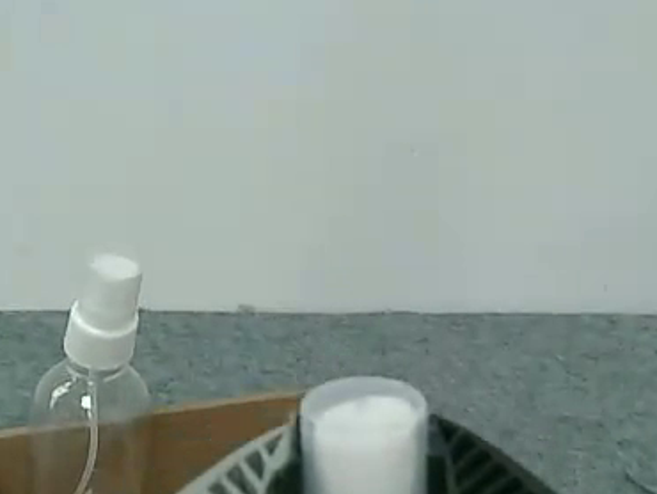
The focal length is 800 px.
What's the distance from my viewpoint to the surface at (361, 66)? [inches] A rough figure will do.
Approximately 22 in.
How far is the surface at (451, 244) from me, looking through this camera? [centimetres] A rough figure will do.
It's 66 cm away.
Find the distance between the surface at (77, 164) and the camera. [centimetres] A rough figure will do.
The camera is 54 cm from the surface at (77, 164).
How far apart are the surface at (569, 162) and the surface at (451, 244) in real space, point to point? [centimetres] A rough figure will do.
Close to 12 cm.
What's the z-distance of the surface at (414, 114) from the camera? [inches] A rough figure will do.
About 23 in.
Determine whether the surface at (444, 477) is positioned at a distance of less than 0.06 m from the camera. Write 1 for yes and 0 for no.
0
